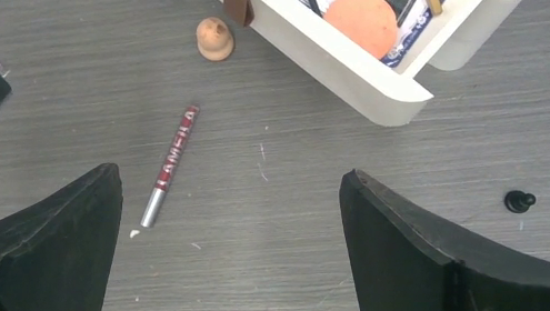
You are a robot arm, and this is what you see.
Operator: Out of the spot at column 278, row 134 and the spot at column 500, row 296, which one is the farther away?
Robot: the spot at column 278, row 134
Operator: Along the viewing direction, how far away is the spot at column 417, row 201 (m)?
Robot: approx. 0.474 meters
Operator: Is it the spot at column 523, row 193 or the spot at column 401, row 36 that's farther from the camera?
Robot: the spot at column 523, row 193
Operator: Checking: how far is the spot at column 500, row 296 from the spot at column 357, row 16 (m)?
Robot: approx. 0.291 meters
